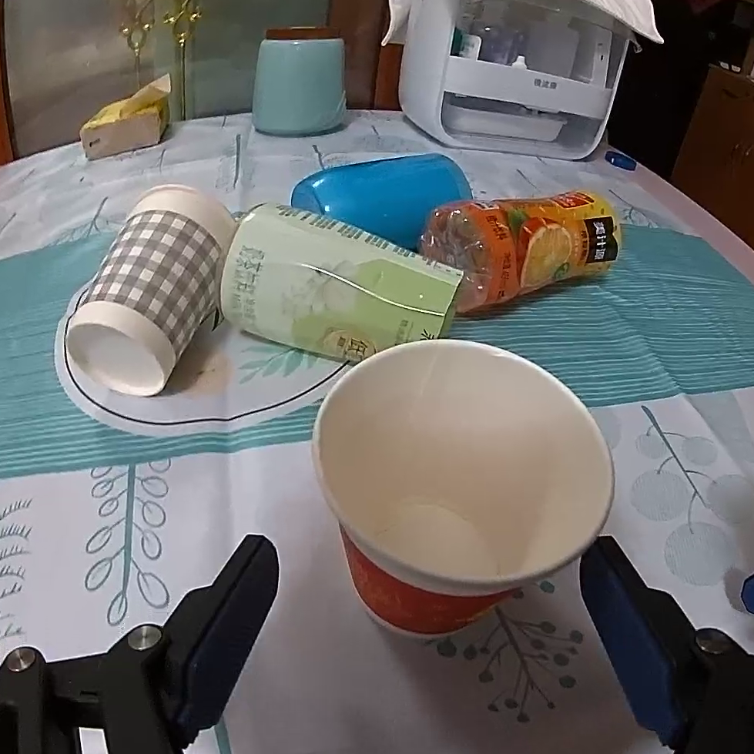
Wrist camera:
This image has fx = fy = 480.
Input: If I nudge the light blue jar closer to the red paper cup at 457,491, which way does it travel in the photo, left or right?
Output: right
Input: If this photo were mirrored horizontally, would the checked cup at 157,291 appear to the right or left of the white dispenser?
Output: right
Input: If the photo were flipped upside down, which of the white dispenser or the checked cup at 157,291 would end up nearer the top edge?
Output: the checked cup
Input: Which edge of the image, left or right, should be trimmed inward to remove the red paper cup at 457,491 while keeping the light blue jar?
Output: right
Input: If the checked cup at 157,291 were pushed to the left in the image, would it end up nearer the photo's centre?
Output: no
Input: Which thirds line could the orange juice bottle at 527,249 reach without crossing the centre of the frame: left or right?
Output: right
